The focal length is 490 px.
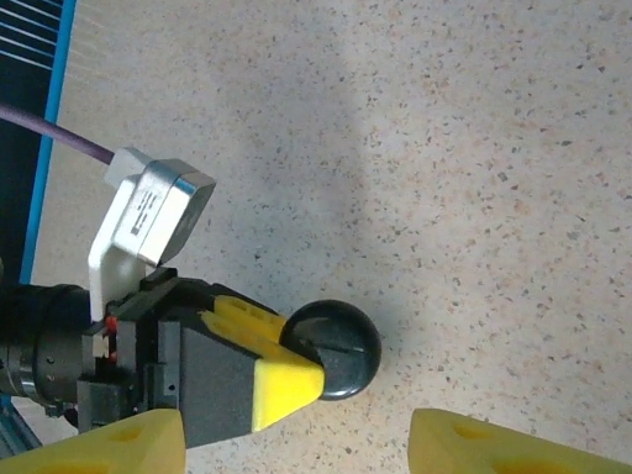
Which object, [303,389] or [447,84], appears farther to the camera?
[447,84]

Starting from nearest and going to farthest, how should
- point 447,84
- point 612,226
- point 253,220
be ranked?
point 612,226, point 447,84, point 253,220

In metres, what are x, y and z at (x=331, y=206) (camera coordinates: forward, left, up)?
(0.290, -0.009, 0.018)

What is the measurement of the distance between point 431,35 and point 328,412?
213 mm

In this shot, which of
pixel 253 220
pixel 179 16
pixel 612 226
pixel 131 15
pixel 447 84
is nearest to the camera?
pixel 612 226

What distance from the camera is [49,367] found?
21.6 centimetres

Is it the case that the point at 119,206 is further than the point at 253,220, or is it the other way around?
the point at 253,220

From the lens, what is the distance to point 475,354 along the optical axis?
221 mm

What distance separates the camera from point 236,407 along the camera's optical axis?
0.204 m

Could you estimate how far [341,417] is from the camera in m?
0.265

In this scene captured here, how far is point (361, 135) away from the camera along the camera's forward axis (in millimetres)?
283

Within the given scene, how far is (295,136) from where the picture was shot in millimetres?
319

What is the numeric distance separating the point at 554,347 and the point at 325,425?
0.132 metres

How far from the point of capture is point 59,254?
57.6 centimetres

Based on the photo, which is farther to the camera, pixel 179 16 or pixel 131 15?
pixel 131 15

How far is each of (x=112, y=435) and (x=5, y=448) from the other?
0.724 metres

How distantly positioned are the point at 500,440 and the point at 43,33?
2.687 feet

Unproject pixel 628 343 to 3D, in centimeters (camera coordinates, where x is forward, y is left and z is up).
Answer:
(18.4, -11.7, -4.0)

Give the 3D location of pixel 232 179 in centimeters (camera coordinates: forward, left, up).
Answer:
(35.8, 6.2, 4.3)

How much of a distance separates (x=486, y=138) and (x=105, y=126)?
0.437m

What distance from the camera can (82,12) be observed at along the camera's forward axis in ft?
2.037

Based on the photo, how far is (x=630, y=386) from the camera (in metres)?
0.182

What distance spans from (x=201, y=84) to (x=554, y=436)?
351mm
